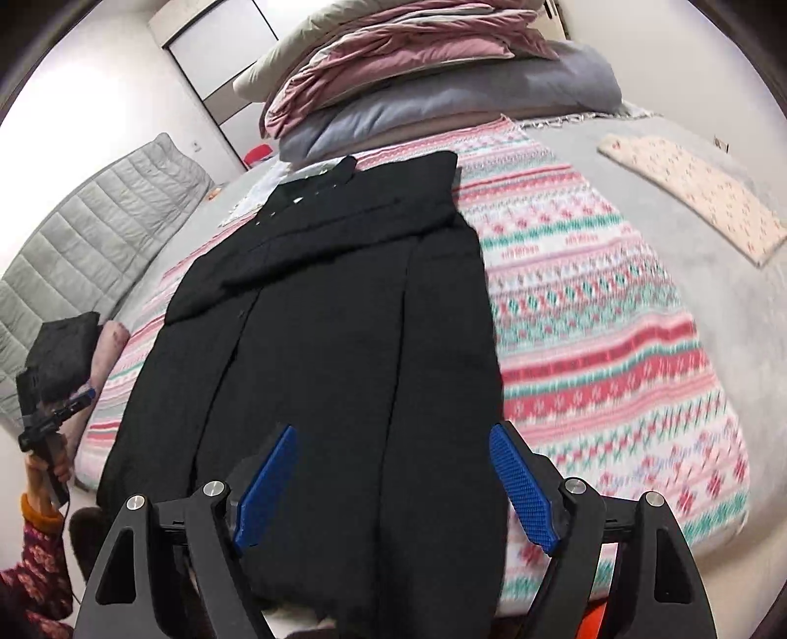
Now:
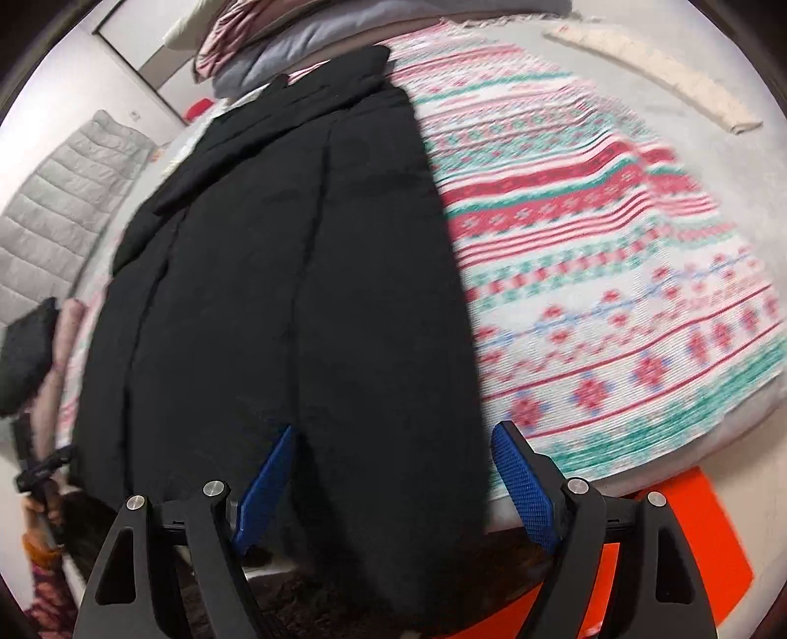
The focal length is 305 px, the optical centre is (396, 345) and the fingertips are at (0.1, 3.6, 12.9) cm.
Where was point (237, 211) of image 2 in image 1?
[316, 333]
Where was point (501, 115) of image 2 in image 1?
[556, 277]
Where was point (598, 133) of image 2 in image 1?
[635, 314]
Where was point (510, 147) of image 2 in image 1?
[560, 323]
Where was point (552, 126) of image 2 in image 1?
[598, 297]
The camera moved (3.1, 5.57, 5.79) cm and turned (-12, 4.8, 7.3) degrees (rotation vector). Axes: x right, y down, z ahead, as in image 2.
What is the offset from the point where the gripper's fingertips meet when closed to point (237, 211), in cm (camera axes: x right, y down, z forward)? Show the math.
In image 1: (316, 333)
Lens distortion: too large to triangulate
Depth: about 22.4 cm
Right of the camera: about -14.0 cm
Down from the camera: about -11.8 cm
From the fingertips = (right, down, depth) - fingertips = (-14.0, -11.8, 22.4) - (0.1, 3.6, 12.9) = (-14.1, -15.4, 9.5) cm
If I closed now, would that point be between the fingertips? no
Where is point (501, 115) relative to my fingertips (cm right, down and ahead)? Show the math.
In image 1: (556, 277)
Lens distortion: too large to triangulate
Depth: about 18.3 cm
Right of the camera: about 8.5 cm
Down from the camera: about -18.6 cm
From the fingertips = (right, down, depth) - fingertips = (8.5, -18.6, 18.3) - (0.1, 3.6, 12.9) = (8.4, -22.2, 5.4) cm
If I closed now, would that point be between the fingertips? no
